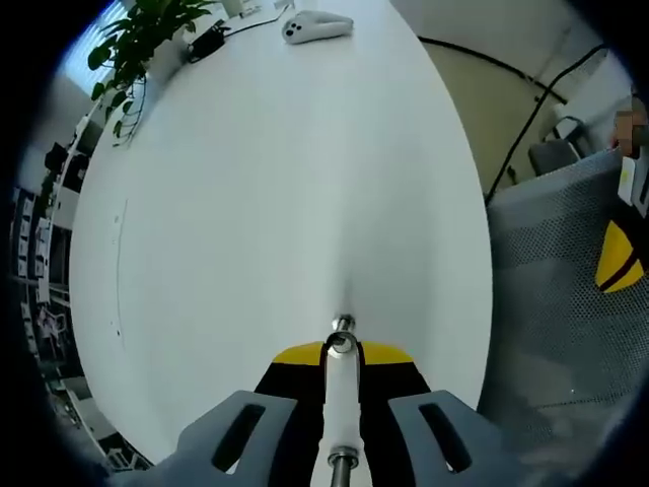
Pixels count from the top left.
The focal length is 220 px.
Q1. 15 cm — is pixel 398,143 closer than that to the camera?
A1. No

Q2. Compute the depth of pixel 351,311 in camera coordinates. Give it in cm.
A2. Roughly 19.4 cm.

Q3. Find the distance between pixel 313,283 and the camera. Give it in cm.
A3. Around 20.1 cm.

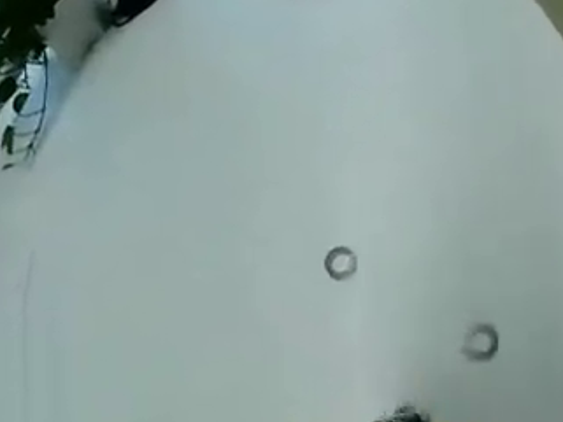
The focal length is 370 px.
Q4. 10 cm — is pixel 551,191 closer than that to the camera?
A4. No

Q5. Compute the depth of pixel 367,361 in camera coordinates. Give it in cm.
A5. Roughly 17.7 cm.

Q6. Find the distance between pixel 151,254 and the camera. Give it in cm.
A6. Around 27.7 cm.

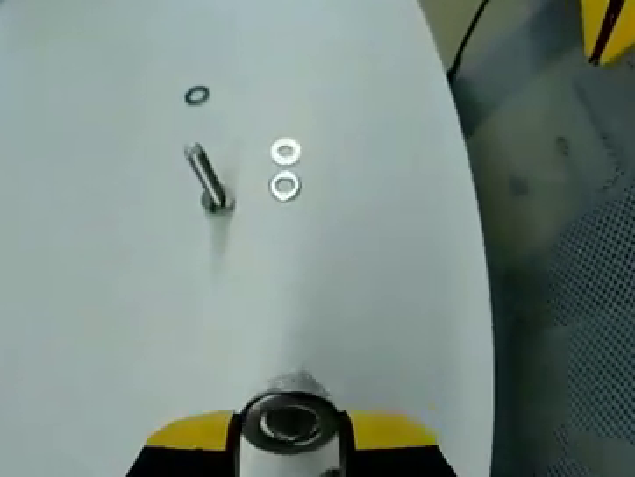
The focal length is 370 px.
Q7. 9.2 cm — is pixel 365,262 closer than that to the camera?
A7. No

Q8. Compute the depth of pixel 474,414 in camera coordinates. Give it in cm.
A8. Roughly 18.4 cm.

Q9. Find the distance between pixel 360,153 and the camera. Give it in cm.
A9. Around 23.7 cm.

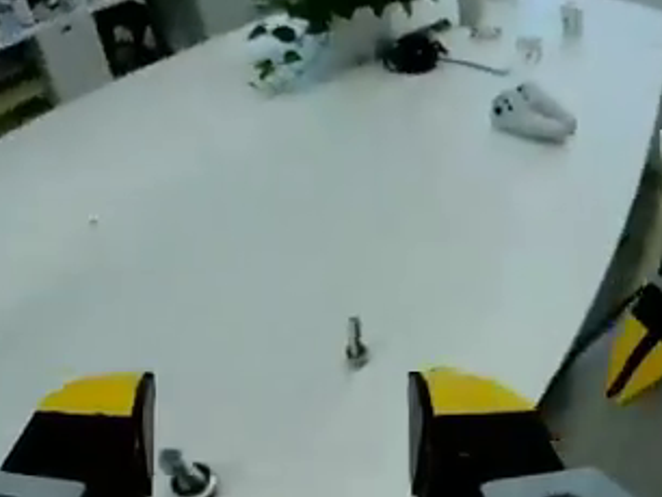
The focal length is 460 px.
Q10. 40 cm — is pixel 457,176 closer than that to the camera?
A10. No

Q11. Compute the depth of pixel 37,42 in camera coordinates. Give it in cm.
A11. Roughly 234.3 cm.

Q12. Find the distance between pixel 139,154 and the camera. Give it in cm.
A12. Around 76.0 cm.

